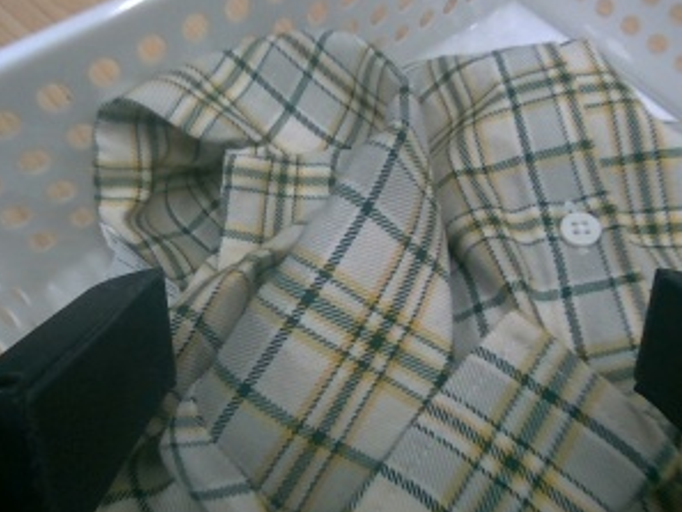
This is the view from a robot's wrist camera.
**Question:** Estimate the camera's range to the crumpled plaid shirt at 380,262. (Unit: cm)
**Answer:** 11cm

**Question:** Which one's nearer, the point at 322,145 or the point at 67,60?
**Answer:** the point at 67,60

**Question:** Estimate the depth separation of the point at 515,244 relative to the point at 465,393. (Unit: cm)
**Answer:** 2cm

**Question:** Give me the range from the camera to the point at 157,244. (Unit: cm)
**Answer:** 16cm

